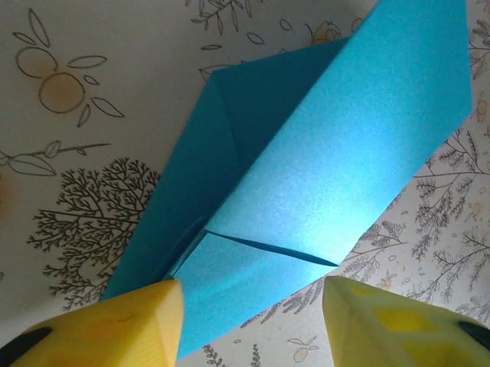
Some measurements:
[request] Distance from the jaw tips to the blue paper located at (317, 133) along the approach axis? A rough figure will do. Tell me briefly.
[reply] 3cm in the pointing direction.
